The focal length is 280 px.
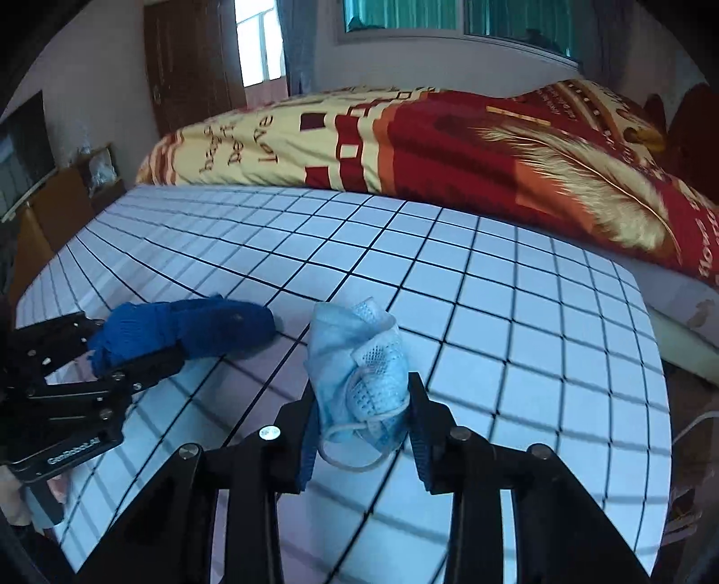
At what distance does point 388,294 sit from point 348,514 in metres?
0.153

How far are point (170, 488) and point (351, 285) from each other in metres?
0.189

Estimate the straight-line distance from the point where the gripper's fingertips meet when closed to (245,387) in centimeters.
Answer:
8.5

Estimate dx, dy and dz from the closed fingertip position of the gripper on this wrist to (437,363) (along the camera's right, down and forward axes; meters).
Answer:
(0.046, -0.003, 0.037)

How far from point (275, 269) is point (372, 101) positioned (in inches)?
16.20

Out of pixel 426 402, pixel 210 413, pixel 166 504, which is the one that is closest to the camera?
pixel 166 504

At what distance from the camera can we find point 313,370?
4.09 inches

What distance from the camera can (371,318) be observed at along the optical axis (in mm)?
119

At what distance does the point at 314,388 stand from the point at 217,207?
37.9 cm

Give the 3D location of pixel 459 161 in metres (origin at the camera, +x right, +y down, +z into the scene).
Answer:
(0.116, -0.177, 0.282)

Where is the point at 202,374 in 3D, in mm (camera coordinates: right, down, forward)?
(-114, 46, 169)

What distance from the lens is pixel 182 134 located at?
49.5cm

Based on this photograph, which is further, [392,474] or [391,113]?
[391,113]

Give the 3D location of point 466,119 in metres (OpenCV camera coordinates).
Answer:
(0.145, -0.266, 0.298)

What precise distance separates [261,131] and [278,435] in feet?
1.552

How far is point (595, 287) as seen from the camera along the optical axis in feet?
0.649

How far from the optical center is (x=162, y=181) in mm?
531

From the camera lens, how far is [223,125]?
0.408m

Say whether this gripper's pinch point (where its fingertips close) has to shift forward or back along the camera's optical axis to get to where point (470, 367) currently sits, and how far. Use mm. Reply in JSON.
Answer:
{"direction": "forward", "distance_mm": 32}

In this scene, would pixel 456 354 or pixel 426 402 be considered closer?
pixel 426 402

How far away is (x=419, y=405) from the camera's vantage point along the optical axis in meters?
0.092

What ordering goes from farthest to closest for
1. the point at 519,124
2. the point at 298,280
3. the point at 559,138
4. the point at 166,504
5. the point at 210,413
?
the point at 519,124 > the point at 559,138 > the point at 298,280 > the point at 210,413 > the point at 166,504

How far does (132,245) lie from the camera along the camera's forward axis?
0.321 m

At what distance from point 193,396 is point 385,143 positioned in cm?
34.8

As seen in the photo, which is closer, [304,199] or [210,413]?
[210,413]

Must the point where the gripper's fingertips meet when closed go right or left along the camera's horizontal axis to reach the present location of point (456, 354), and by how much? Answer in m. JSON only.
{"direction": "right", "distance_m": 0.060}

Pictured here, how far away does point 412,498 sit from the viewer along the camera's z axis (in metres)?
0.112
